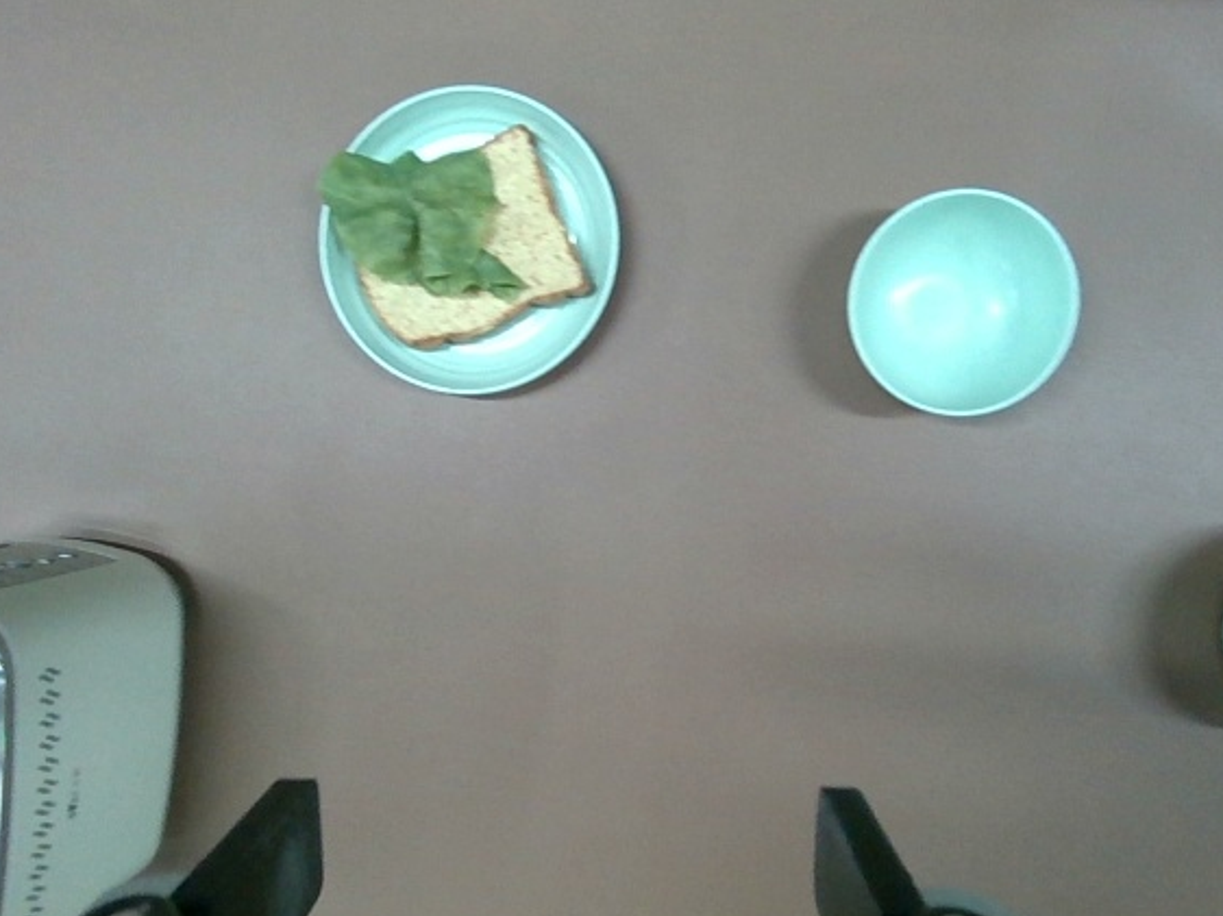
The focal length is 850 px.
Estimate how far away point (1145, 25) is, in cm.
53.1
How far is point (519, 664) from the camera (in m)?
0.599
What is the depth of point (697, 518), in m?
0.581
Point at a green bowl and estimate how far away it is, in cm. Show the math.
Pixel: (967, 281)
Edges: (847, 302), (1078, 302)
Size in pixels = 1078 - 847 = 231 px
Real size ≈ 13.5 cm
Distance from the camera = focal length * real size / size in pixels = 850 * 13.5 / 231 = 49.7 cm
